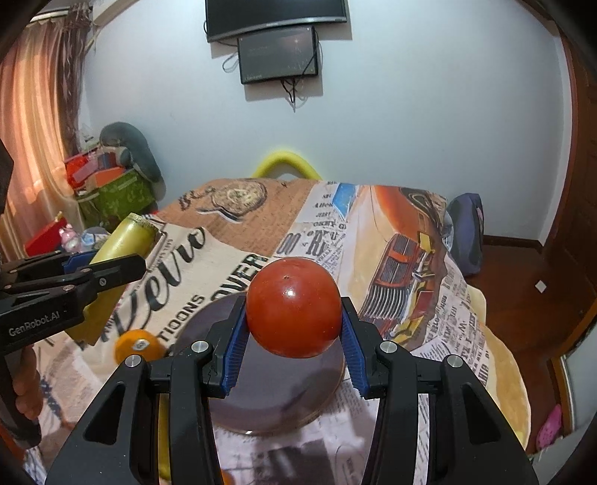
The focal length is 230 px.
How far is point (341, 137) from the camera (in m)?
1.091
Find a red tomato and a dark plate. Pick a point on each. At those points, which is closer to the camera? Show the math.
Red tomato: at (293, 299), depth ≈ 9.3 cm
Dark plate: at (278, 394), depth ≈ 19.9 cm
Compare the depths: 9.3 < 19.9
Closer to the camera: red tomato
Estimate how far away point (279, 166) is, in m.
1.222
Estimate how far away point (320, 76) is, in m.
0.916
